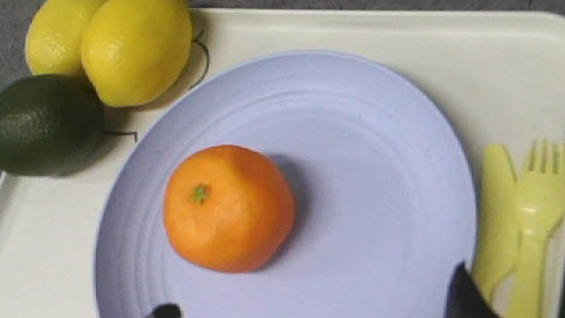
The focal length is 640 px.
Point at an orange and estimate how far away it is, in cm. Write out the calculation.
Pixel: (227, 201)
Edge pixels: (164, 195), (293, 221)
Size in pixels = sqrt((293 - 164)^2 + (221 - 195)^2) = 132 px
Actual size: about 7.0 cm
Depth = focal length * actual size / size in pixels = 640 * 7.0 / 132 = 33.9 cm
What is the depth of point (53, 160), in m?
0.42
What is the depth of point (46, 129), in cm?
39.7
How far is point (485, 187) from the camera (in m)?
0.34
